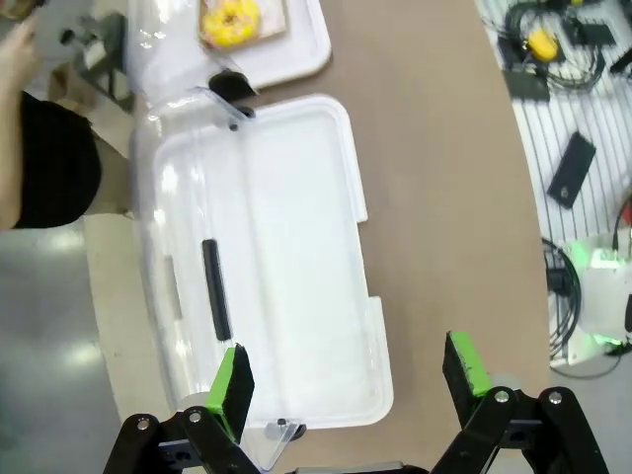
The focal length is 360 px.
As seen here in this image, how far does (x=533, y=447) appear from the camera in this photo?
8.3 cm

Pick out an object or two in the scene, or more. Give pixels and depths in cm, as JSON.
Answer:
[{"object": "yellow donut", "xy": [229, 22], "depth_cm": 47.7}]

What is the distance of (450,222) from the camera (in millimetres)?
462

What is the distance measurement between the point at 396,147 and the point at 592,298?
43.6 cm

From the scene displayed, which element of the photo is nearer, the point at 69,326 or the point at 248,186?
the point at 248,186

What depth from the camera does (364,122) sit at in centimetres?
47.9

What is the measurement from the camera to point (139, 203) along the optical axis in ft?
1.675

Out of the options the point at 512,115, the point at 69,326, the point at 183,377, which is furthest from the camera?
the point at 69,326

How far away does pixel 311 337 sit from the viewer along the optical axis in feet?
1.593

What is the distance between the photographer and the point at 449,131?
0.460 meters

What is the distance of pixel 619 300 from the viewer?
40.8 cm

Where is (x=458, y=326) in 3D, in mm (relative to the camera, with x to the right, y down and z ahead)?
(198, 117, 459)

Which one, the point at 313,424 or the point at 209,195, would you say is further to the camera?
the point at 209,195

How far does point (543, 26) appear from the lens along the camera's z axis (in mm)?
544

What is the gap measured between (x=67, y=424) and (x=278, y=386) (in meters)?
2.074

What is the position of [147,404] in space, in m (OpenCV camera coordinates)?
(-0.837, 0.812, 1.524)

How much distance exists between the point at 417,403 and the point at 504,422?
0.440 metres

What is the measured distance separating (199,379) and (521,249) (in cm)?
51.6
